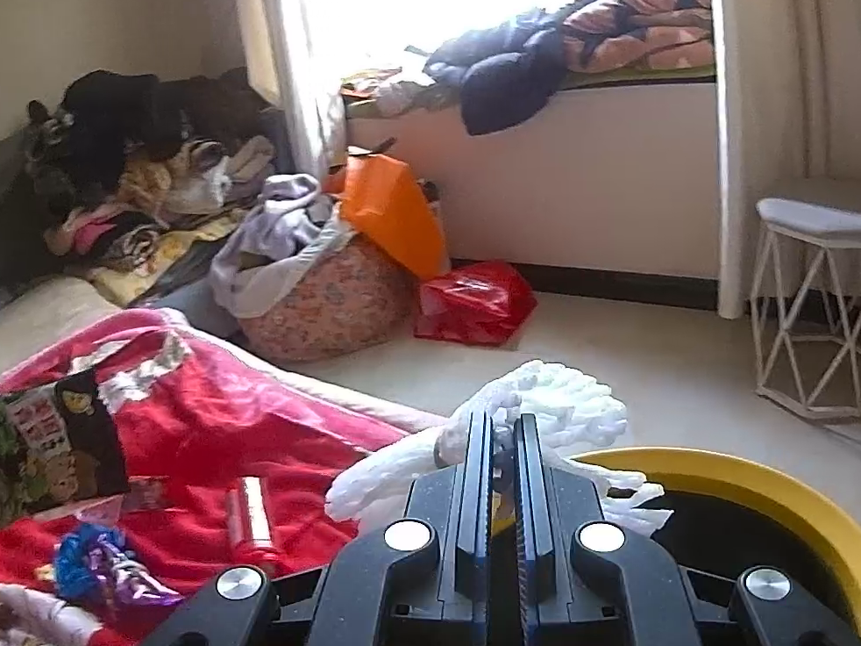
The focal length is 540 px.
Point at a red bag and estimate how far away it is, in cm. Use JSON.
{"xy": [479, 305], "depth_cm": 154.5}
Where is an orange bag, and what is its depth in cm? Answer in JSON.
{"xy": [386, 205], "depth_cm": 154.8}
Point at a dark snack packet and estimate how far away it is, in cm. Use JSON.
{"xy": [65, 451], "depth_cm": 13.4}
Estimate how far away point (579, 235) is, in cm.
160.3
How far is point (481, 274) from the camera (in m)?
1.68
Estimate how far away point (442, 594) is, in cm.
6.7
